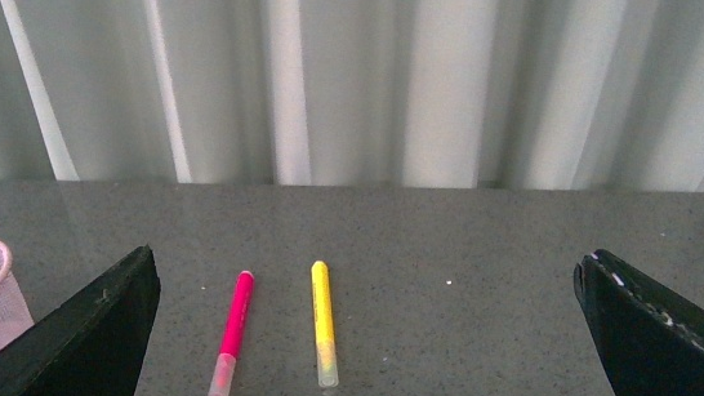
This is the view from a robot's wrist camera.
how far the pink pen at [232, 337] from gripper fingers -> 14.4 in
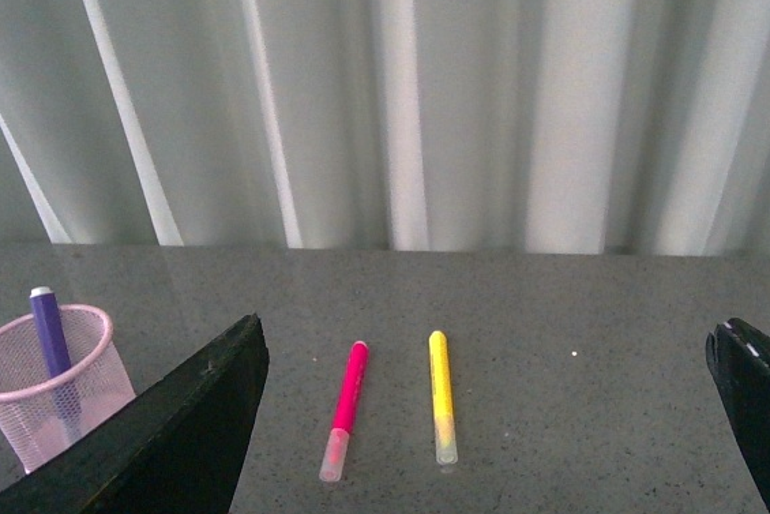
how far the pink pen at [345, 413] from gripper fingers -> 14.4 in
